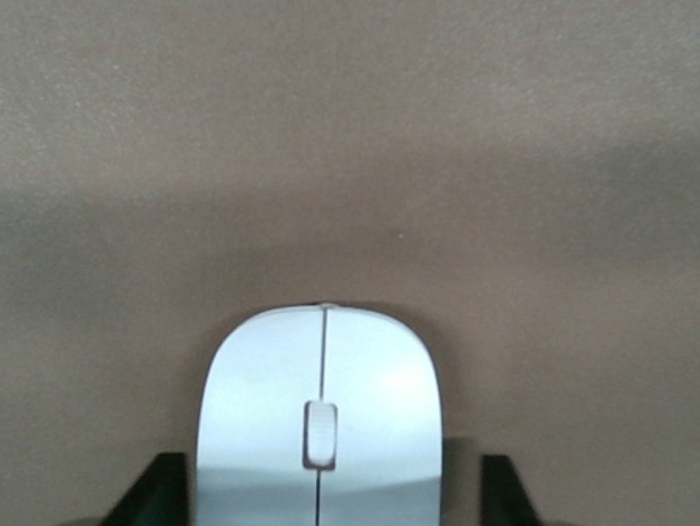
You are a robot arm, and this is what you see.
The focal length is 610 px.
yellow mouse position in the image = no yellow mouse visible
